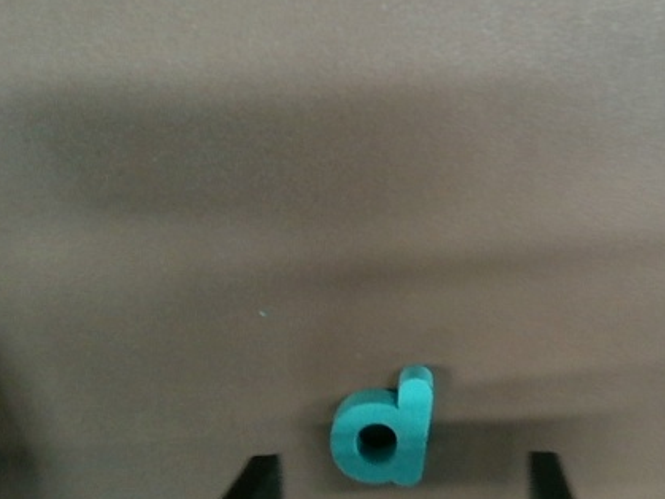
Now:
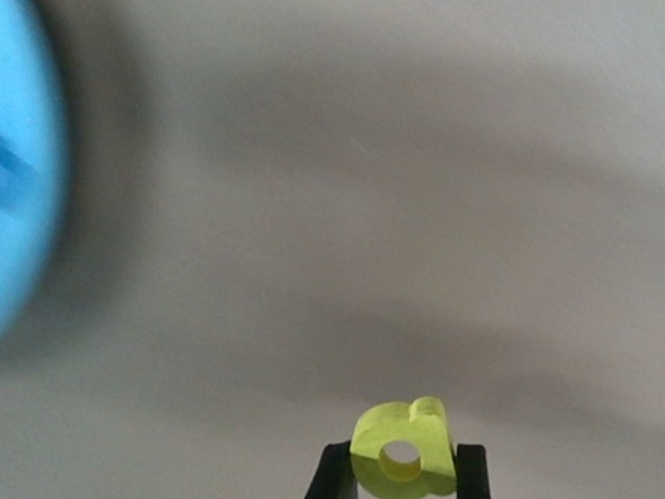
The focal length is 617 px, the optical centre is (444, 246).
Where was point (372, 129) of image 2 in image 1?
[249, 287]
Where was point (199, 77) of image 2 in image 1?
[22, 304]
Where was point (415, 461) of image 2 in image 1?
moved
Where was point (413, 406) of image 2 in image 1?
moved
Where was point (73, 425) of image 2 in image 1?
out of view
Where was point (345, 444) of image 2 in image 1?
on the gripper
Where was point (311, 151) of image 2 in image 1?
[191, 337]
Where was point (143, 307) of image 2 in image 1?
out of view
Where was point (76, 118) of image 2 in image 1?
out of view
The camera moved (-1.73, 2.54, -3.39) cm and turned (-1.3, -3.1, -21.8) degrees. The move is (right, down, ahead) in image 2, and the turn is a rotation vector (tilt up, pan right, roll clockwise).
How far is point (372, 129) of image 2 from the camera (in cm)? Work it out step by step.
Same point in image 1: (249, 287)
Lens distortion: small
Without the rotation = (249, 287) rotated by (1.3, 3.1, 21.8) degrees = (286, 205)
Parallax in x = 286 - 372 = -86 px
Pixels from centre = 286 - 444 = -158 px
Depth = (focal length * move right - pixels from centre * move ahead) / parallax = (617 * (-1.73) - (-158) * (-3.39)) / (-86) = (-1067.41 - 535.62) / (-86) = -1603.03 / (-86) = 18.6 cm
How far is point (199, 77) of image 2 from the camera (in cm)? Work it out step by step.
Same point in image 1: (22, 304)
Lens distortion: small
Without the rotation = (22, 304) rotated by (1.3, 3.1, 21.8) degrees = (79, 139)
Parallax in x = 79 - 199 = -120 px
Pixels from centre = 79 - 444 = -365 px
Depth = (focal length * move right - pixels from centre * move ahead) / parallax = (617 * (-1.73) - (-365) * (-3.39)) / (-120) = (-1067.41 - 1237.35) / (-120) = -2304.76 / (-120) = 19.2 cm
